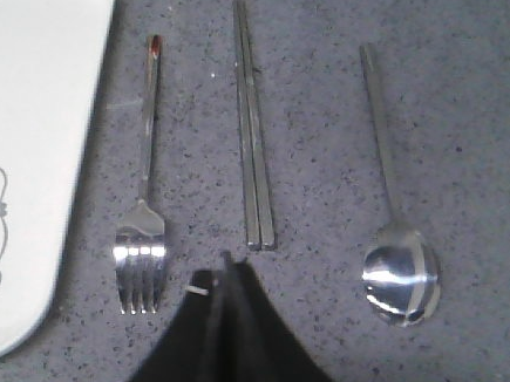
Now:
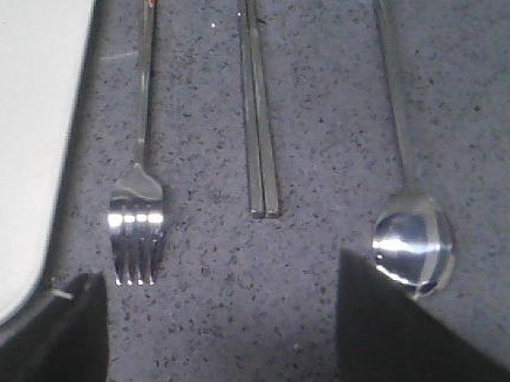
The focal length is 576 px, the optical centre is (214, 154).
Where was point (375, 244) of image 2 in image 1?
[365, 275]
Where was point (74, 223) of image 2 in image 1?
[81, 255]
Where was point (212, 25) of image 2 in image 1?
[212, 74]
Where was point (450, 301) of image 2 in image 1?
[437, 329]
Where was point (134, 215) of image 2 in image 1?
[138, 247]
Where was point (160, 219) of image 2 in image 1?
[162, 252]
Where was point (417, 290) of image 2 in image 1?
[406, 318]
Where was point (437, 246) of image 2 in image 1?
[424, 277]
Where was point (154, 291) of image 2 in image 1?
[156, 319]
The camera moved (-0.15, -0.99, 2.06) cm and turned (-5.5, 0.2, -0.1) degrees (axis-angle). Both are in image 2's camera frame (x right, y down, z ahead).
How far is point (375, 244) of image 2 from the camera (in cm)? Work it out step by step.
Match in image 1: (365, 275)
Lens distortion: small
With the camera's turn undone = (365, 275) rotated by (5.5, -0.2, 0.1) degrees = (360, 218)
Parallax in y = 218 - 244 = -26 px
Pixels from centre = 218 - 154 = 64 px
Depth = (focal length × move down - pixels from centre × move ahead) / parallax = (576 × (-0.99) - 64 × 2.06) / (-26) = (-570.24 - 131.84) / (-26) = -702.08 / (-26) = 27.0 cm
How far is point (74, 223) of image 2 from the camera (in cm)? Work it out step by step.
Match in image 1: (81, 255)
Lens distortion: small
With the camera's turn undone = (81, 255) rotated by (5.5, -0.2, 0.1) degrees = (80, 199)
Parallax in y = 199 - 223 = -24 px
Pixels from centre = 199 - 154 = 45 px
Depth = (focal length × move down - pixels from centre × move ahead) / parallax = (576 × (-0.99) - 45 × 2.06) / (-24) = (-570.24 - 92.7) / (-24) = -662.94 / (-24) = 27.6 cm
